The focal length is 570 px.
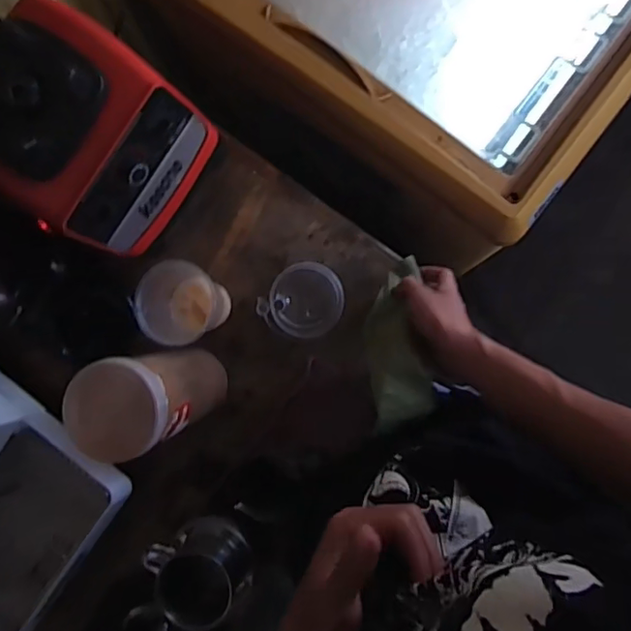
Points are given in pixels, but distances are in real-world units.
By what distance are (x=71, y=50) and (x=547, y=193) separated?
539 mm

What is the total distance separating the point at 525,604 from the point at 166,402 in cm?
34.0

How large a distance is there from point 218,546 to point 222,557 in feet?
0.102

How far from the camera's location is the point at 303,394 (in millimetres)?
667

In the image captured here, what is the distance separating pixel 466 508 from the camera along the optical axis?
1.367 feet

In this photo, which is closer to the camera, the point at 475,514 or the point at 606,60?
the point at 475,514

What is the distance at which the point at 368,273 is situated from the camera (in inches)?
26.57

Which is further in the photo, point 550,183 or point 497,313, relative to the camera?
point 497,313

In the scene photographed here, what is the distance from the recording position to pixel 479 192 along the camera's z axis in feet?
2.221

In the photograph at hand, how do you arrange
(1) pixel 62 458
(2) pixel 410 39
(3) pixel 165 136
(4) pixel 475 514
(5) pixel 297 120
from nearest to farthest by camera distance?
(4) pixel 475 514 → (3) pixel 165 136 → (1) pixel 62 458 → (2) pixel 410 39 → (5) pixel 297 120

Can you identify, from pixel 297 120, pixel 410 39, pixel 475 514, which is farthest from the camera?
pixel 297 120

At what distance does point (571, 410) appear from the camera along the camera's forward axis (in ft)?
1.507

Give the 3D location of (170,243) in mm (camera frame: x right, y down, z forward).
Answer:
(-176, -88, 690)

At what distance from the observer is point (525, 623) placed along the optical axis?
246 mm

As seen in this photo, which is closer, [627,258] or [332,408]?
[332,408]

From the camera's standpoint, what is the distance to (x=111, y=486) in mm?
639

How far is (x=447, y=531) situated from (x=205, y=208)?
0.461m

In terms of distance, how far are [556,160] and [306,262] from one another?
32.7 cm

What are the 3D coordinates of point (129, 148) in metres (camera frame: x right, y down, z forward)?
(-0.181, -0.162, 0.552)

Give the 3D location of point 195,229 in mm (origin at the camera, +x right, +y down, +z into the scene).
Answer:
(-147, -104, 692)

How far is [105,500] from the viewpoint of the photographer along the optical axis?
63.6cm

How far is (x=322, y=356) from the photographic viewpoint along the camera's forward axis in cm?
67.5

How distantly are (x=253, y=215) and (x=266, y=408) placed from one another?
0.233 meters
